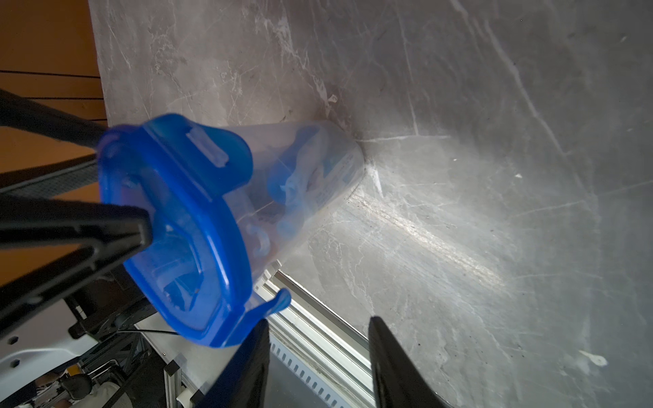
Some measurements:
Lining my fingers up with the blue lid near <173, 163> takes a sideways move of 44 mm to the left.
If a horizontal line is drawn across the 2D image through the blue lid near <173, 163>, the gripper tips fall below it.
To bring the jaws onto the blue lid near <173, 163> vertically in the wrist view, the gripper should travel 66 mm up.
